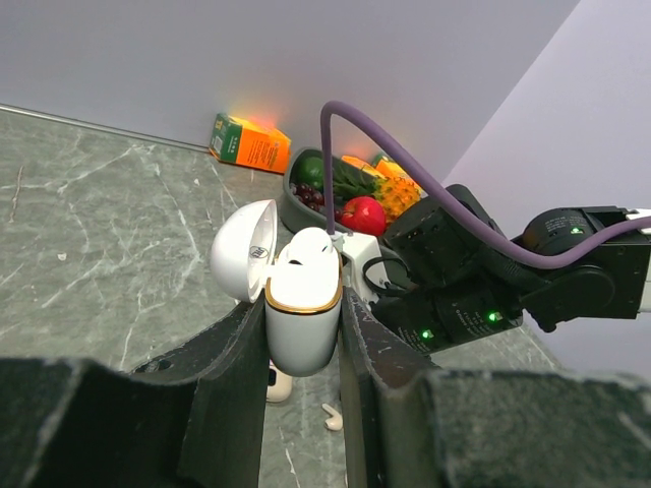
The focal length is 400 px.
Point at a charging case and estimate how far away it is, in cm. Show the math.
Location: (301, 284)
Endpoints: (238, 209), (334, 347)
Size in the image = √((334 - 238)² + (347 - 209)²) = 168 px
Physical size ≈ 5.5 cm
Depth = focal length × physical size / size in the image = 400 × 5.5 / 168 = 13.1 cm
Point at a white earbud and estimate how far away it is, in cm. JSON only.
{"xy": [331, 411], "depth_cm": 41.4}
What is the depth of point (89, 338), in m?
0.36
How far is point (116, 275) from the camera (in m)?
0.43
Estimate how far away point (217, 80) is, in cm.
67.3
